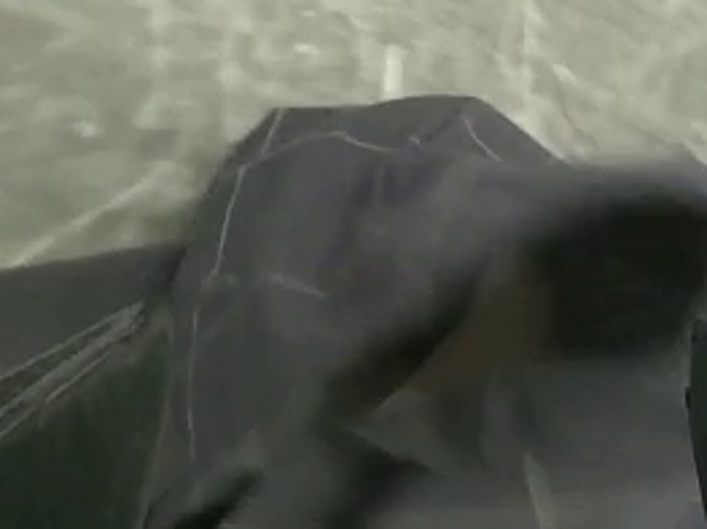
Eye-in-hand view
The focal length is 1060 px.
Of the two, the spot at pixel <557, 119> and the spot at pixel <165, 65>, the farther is the spot at pixel <557, 119>.
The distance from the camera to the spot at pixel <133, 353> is 13.8 cm.
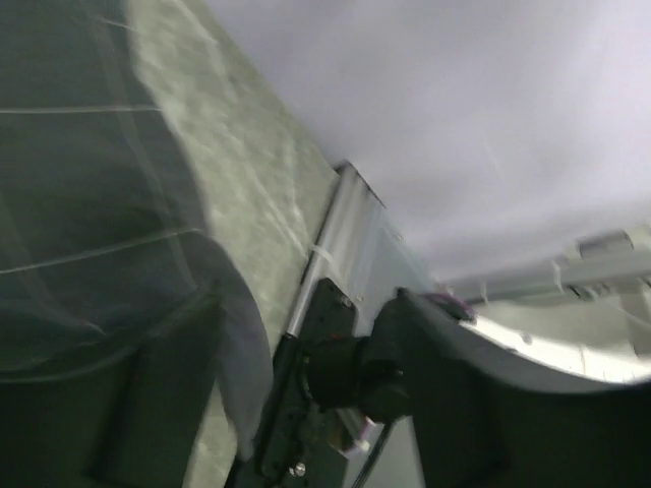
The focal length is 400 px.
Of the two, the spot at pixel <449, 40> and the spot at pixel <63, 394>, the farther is the spot at pixel <449, 40>.
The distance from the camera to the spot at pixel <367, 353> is 30.3 cm.
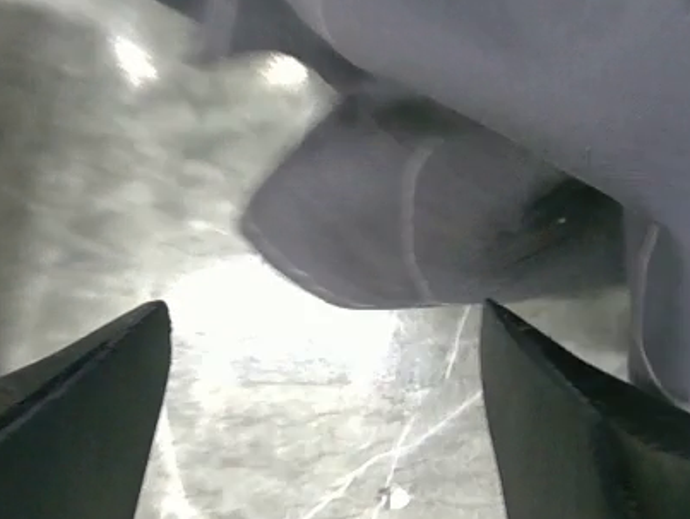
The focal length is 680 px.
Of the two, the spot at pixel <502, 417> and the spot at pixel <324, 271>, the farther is the spot at pixel <324, 271>.
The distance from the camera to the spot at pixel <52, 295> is 26.6 cm.
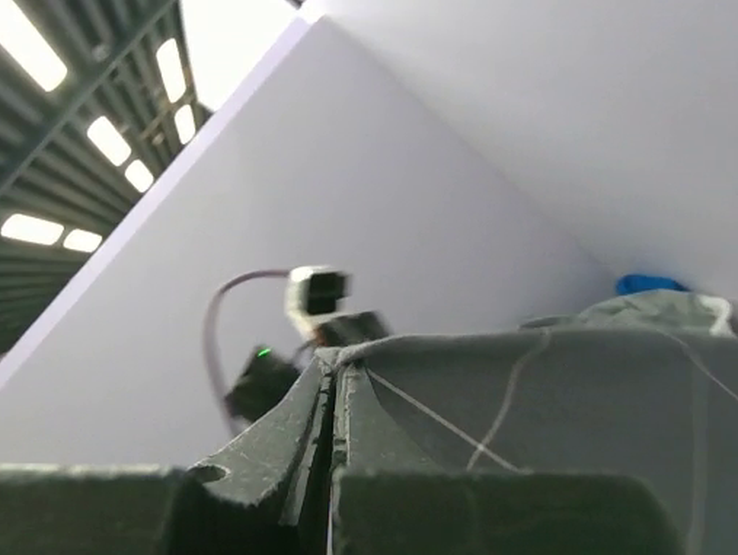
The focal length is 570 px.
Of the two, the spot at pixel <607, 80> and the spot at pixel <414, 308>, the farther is the spot at pixel <414, 308>.
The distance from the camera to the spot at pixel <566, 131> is 82.0 cm.
